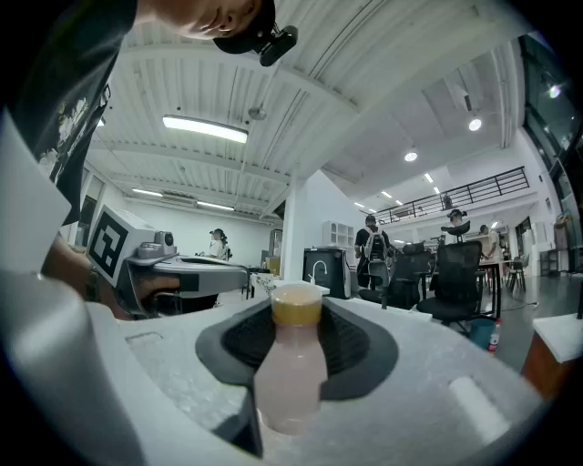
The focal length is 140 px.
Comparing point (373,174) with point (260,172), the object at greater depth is point (373,174).
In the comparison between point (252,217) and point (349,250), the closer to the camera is point (349,250).
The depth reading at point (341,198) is 4.13 metres.
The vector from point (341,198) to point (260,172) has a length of 2.62 metres.
